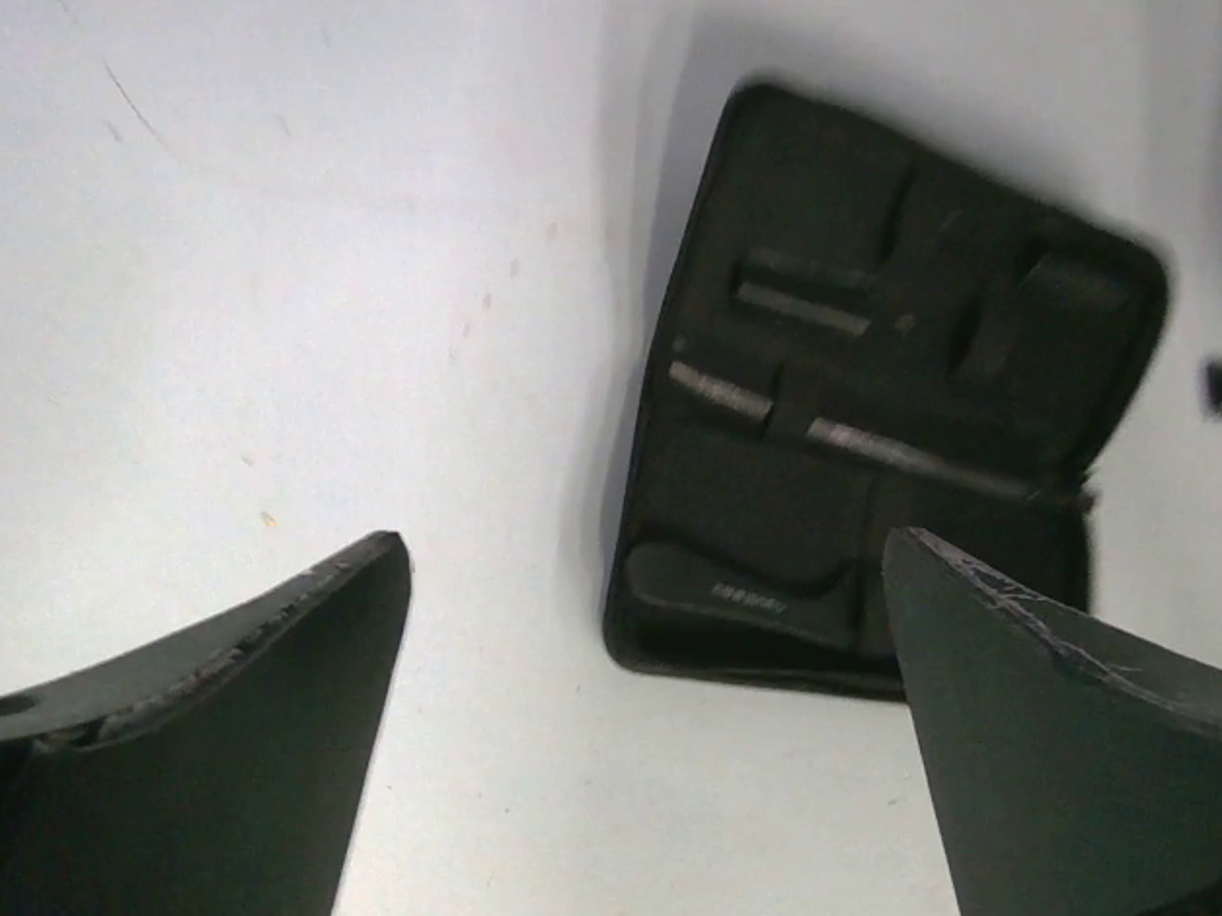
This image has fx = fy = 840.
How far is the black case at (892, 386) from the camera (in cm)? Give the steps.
Actual span ≈ 20.7 cm
Edge pixels: (812, 688), (953, 161)
Span in pixels = √((953 − 812)² + (688 − 161)²) = 546 px
Distance from the camera = focal length × actual span / span in pixels = 840 × 20.7 / 546 = 31.8 cm
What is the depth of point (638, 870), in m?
0.288
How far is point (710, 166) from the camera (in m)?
0.293
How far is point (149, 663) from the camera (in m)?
0.088
